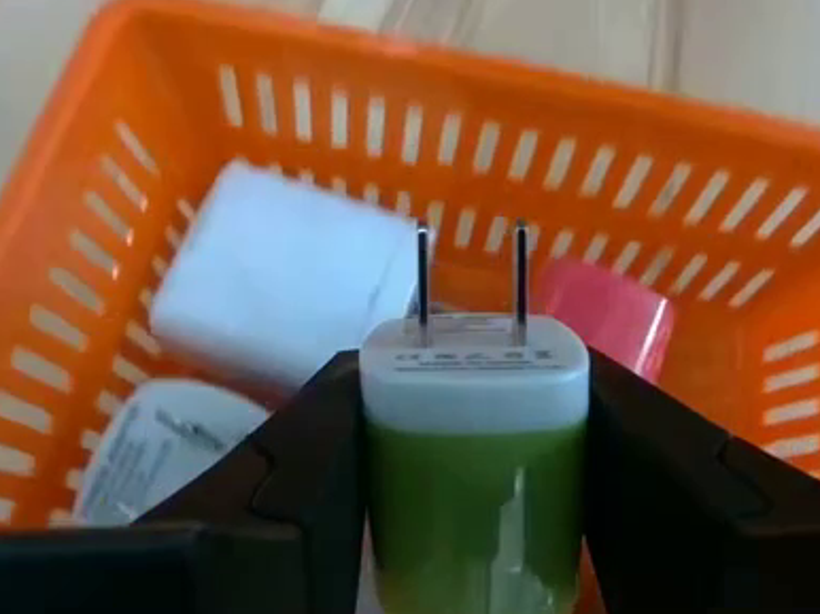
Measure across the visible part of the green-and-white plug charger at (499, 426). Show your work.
True size ~ 2.6 cm
Endpoints: (367, 430), (582, 425)
Size in the image = sqrt((582 - 367)**2 + (430 - 425)**2) = 215 px
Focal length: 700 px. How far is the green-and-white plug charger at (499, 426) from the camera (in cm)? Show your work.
Distance from the camera = focal length * true size / size in the image = 700 * 2.6 / 215 = 8.5 cm
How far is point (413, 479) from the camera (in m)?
0.084
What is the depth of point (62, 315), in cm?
11.4
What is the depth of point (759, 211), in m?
0.129
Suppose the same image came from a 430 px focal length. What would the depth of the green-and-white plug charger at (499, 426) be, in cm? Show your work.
Distance from the camera = focal length * true size / size in the image = 430 * 2.6 / 215 = 5.2 cm
